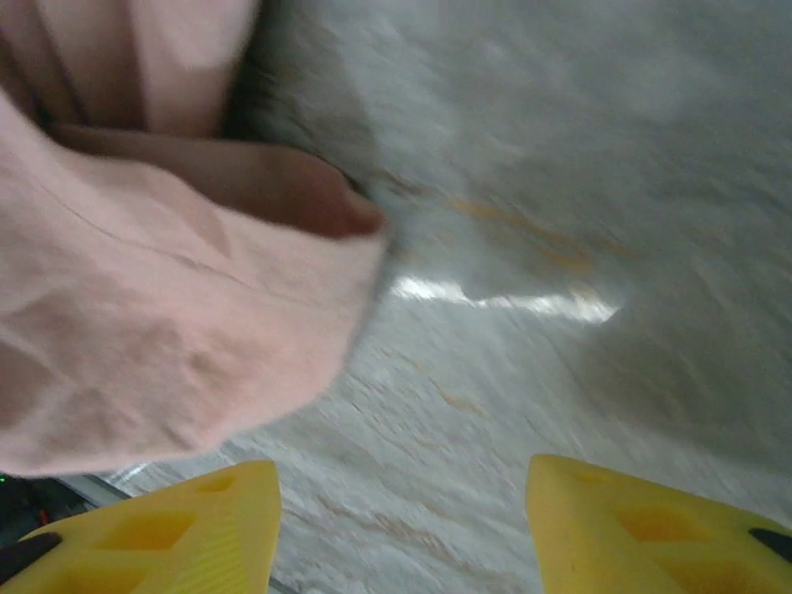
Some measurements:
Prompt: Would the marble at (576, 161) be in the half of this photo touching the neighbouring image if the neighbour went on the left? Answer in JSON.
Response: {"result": "no"}

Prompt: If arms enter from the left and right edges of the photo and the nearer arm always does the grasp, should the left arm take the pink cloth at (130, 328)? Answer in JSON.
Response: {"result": "yes"}

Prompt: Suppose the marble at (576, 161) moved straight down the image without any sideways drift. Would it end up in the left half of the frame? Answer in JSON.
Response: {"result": "no"}

